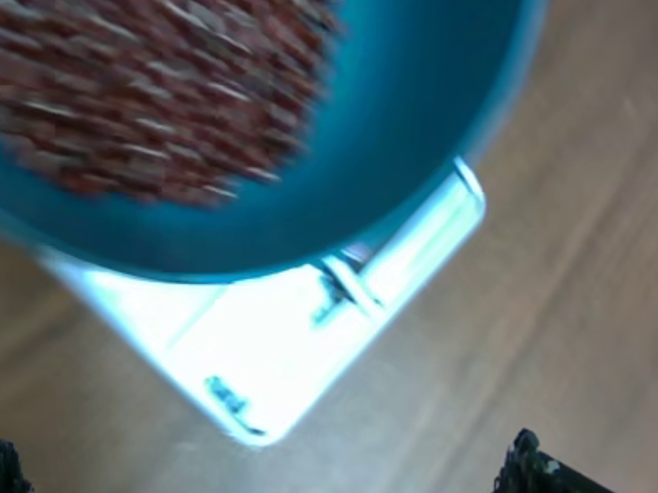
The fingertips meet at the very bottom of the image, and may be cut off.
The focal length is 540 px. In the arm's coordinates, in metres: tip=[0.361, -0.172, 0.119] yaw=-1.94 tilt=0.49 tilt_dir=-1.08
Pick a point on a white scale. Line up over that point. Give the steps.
White scale: at (253, 340)
Where the gripper would land: (170, 348)
Offset right in the image ≈ 0.033 m
Offset up in the image ≈ 0.001 m
Image right, in the arm's axes = (cos(yaw), sin(yaw)) = (cos(-1.94), sin(-1.94)) = (-0.361, -0.933)
Image up, in the arm's axes = (-sin(yaw), cos(yaw)) = (0.933, -0.361)
Move = offset right × image right + offset up × image up = 0.033 × (-0.361, -0.933) + 0.001 × (0.933, -0.361) = (-0.011, -0.031) m
New position = tip + move = (0.361, -0.172) + (-0.011, -0.031) = (0.350, -0.203) m
Distance to move = √((-0.011)² + (-0.031)²) = 0.033 m
Lined up before the move (within 0.02 m)? 0.033 ≥ 0.02, so no
